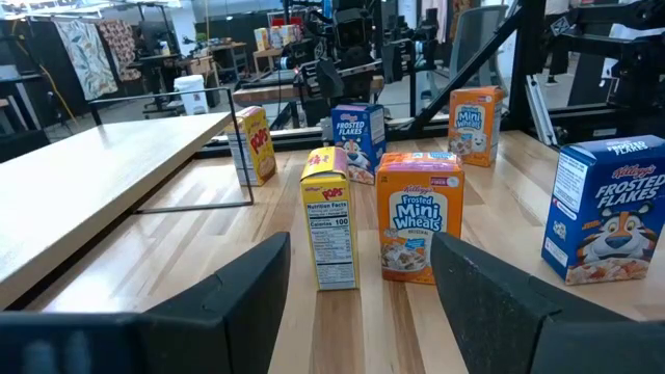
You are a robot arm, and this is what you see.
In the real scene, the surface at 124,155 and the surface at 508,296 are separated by 0.355 metres, point to point.
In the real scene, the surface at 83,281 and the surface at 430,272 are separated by 0.399 metres, point to point.
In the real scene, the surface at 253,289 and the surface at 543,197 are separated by 0.489 metres, point to point.
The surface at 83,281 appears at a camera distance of 0.397 metres.
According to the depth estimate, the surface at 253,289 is 0.071 metres from the camera.
